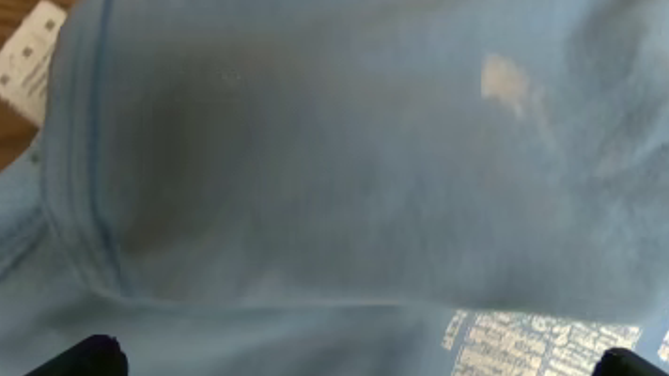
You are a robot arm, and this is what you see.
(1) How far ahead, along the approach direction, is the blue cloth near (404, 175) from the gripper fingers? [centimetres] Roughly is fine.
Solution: 6 centimetres
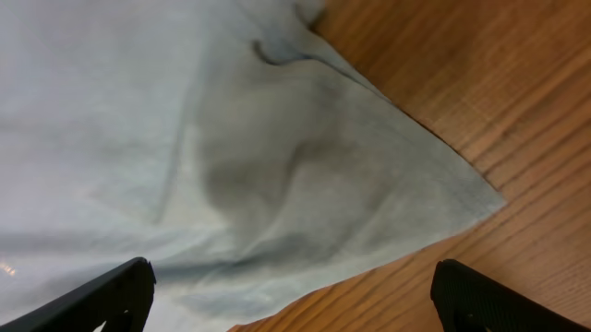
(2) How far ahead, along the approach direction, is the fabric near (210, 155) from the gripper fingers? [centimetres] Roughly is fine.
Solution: 8 centimetres
